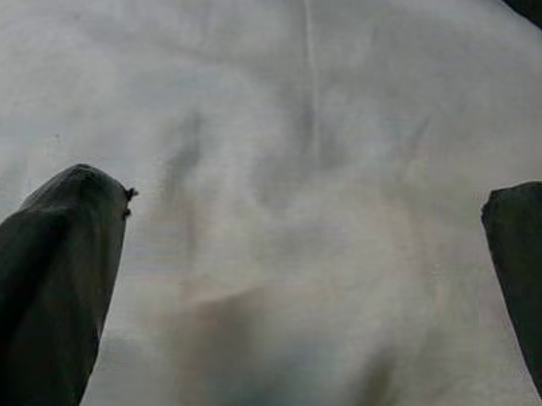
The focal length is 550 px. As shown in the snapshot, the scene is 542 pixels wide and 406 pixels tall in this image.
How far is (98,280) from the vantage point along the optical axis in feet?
0.294

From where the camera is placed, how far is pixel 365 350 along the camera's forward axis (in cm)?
11.1

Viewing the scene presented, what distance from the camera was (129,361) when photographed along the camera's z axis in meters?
0.124

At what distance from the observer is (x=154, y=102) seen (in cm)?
16.2

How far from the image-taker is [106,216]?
0.096m

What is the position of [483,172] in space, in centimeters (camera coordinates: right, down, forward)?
(5.2, -0.8, 13.5)

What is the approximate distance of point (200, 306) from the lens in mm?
126

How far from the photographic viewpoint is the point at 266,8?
19.3 centimetres

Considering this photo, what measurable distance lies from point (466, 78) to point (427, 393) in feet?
0.328

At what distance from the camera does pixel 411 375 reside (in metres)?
0.107

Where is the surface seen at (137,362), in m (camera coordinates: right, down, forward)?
(-0.030, 0.035, 0.123)

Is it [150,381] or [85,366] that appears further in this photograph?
[150,381]

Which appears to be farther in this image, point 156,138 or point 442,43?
point 442,43

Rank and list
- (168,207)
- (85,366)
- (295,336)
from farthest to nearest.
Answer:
1. (168,207)
2. (295,336)
3. (85,366)

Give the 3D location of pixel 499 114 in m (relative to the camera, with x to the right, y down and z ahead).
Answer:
(0.064, -0.025, 0.153)

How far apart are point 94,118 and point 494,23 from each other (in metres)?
0.141

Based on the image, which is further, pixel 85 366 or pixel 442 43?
pixel 442 43

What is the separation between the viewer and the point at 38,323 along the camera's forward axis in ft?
0.216

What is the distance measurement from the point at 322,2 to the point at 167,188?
9.9 cm

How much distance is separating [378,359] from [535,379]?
0.029 metres

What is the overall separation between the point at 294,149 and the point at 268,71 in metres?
0.034

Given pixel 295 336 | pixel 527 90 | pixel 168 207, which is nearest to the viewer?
pixel 295 336

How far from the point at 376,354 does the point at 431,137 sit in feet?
0.205
